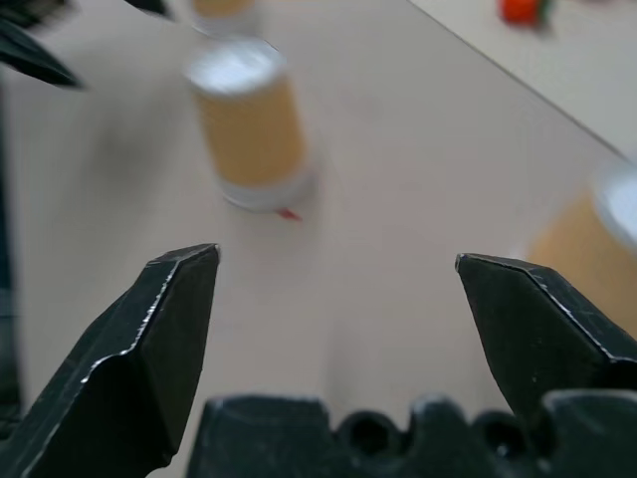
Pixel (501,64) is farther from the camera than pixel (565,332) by 0.25 metres.
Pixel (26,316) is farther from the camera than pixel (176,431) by 0.15 metres.
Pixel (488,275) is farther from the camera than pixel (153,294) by 0.02 metres.
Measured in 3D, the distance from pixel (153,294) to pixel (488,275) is 0.07 metres.
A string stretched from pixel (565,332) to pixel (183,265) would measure 0.07 metres.
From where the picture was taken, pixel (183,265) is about 0.08 metres away.
